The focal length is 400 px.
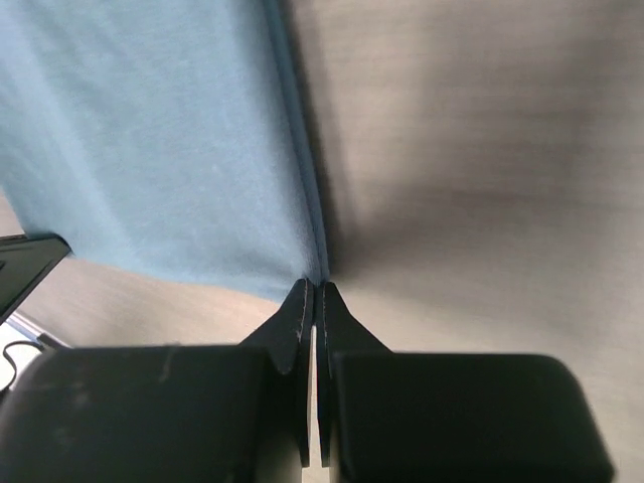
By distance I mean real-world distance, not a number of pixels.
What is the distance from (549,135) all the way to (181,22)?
11.1 cm

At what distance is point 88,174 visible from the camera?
0.202 meters

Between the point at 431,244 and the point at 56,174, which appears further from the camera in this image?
the point at 56,174

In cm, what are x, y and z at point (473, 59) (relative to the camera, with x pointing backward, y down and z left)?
(-9.3, -4.3, -3.6)

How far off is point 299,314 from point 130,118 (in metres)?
0.116

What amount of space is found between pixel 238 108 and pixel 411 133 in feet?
0.186

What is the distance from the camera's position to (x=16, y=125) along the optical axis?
221 mm

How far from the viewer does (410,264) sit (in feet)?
0.445

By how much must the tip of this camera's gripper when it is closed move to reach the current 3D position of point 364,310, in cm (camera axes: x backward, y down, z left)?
(-1.2, 1.0, -2.0)

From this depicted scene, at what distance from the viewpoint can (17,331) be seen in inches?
24.72

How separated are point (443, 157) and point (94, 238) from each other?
0.738 ft

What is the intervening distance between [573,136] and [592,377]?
7.8cm

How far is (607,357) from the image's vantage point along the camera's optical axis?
0.114 meters

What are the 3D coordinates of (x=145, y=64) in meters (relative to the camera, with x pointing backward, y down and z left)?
(-0.141, -0.063, 0.064)

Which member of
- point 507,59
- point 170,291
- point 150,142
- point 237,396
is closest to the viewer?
point 237,396

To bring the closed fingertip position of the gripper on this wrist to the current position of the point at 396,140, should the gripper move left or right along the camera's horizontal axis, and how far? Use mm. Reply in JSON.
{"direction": "right", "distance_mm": 24}

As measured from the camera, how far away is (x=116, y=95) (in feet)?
0.520

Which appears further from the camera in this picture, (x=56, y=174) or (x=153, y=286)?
(x=153, y=286)

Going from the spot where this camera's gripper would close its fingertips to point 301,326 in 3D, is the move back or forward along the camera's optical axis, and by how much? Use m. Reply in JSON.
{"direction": "back", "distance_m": 0.054}

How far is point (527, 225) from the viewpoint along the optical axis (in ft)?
0.349

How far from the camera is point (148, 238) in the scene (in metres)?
0.210

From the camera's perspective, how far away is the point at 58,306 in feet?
1.450

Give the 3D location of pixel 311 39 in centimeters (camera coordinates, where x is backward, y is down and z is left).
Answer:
(-11.2, -5.7, 0.3)

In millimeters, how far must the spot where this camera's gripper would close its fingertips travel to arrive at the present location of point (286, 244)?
20

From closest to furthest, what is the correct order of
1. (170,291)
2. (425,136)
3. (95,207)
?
(425,136) → (95,207) → (170,291)

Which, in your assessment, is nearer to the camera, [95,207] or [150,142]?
[150,142]

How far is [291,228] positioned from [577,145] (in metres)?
0.091
